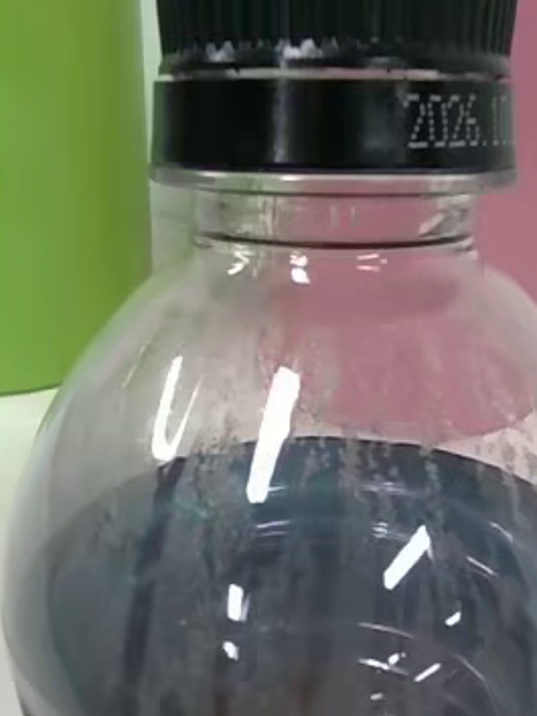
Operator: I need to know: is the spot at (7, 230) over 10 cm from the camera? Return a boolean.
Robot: True
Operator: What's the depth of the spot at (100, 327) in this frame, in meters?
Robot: The spot at (100, 327) sits about 0.377 m away.
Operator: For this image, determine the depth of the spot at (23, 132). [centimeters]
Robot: I'd estimate 32.4 cm.
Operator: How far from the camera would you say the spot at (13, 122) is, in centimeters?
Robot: Its depth is about 32.1 cm.
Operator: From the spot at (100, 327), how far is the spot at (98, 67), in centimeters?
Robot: Roughly 10.9 cm in a straight line.
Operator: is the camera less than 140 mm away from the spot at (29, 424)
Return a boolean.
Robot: False
